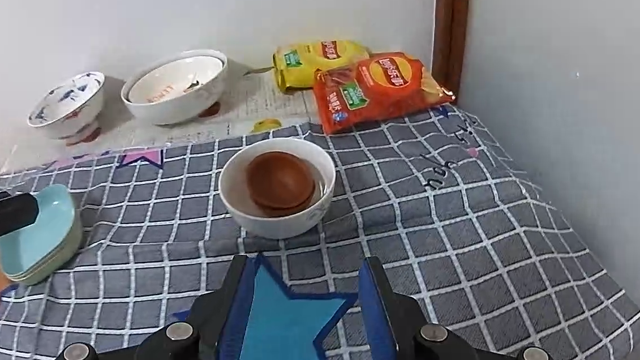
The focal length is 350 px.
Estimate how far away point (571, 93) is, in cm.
37.1
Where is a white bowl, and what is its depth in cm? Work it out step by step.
Pixel: (233, 188)
Edges: (219, 188), (333, 188)
Span in pixels = 333 - 219 = 114 px
Physical span: about 11.9 cm
Distance from the camera = focal length * physical span / span in pixels = 350 * 11.9 / 114 = 36.5 cm
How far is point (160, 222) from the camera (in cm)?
40.4
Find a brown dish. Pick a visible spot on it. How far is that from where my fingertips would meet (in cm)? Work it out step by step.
Where the fingertips would meet: pixel (307, 273), depth: about 12.9 cm
Brown dish: pixel (280, 181), depth: about 37.0 cm
Ahead = object depth - fingertip depth = 37.0 - 12.9 = 24.1 cm
Right of the fingertips: about -2.7 cm
Down from the fingertips: about -3.3 cm
Total distance = sqrt(ahead^2 + right^2 + down^2) = sqrt(24.1^2 + (-2.7)^2 + (-3.3)^2) = 24.5 cm
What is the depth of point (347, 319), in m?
0.29
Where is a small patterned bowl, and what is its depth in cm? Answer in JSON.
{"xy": [64, 125], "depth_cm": 50.1}
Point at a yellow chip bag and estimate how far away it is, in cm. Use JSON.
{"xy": [296, 63], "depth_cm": 56.3}
